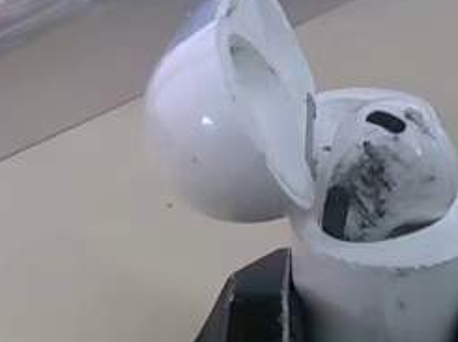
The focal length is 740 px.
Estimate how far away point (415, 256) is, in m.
0.071
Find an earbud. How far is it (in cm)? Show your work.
Position in the image: (391, 169)
Edges: (386, 239), (400, 103)
Size in the image = sqrt((400 - 386)^2 + (239 - 103)^2) = 137 px
Real size: about 1.4 cm
Distance = focal length * real size / size in the image = 740 * 1.4 / 137 = 7.6 cm
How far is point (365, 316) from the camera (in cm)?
7.4
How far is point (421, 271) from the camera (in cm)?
7.1
